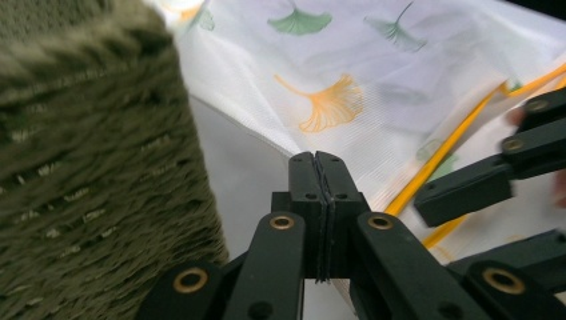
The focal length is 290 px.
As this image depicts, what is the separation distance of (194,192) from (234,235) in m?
0.072

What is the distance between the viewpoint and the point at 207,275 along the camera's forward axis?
0.191 feet

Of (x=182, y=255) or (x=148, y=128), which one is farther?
(x=182, y=255)

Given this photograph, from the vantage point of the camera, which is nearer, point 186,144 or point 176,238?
point 186,144

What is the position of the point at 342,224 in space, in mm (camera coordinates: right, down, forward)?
(15, 16, 73)

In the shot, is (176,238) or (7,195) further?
(176,238)

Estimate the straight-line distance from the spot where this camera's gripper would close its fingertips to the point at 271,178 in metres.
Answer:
0.065

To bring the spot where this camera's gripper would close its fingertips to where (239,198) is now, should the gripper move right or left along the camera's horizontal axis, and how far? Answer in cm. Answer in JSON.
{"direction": "left", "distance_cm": 3.5}

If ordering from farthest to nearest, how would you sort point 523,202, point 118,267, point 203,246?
point 523,202 > point 203,246 > point 118,267

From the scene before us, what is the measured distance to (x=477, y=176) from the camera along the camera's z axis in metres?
0.116

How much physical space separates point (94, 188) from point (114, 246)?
25mm

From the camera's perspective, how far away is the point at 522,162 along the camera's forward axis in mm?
119

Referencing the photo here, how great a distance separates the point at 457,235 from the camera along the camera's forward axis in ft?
0.520

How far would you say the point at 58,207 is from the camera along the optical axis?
0.063 metres

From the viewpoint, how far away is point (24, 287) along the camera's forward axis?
73 mm

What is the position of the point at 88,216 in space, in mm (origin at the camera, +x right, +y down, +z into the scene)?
(-47, 14, 70)

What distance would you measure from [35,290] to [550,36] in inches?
17.55

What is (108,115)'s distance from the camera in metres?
0.056

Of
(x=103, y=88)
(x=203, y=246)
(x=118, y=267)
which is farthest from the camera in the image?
(x=203, y=246)

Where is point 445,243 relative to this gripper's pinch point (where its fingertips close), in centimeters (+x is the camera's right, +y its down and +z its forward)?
(7.7, 3.7, 4.1)

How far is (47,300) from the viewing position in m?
0.081

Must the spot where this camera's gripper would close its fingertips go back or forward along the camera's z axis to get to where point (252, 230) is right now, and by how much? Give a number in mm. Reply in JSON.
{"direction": "forward", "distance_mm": 41}

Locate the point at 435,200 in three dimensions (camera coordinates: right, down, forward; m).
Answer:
(0.061, 0.016, 0.115)

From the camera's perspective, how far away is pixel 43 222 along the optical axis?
2.50 inches

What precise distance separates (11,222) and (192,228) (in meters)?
0.048

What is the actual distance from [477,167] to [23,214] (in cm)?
14.5
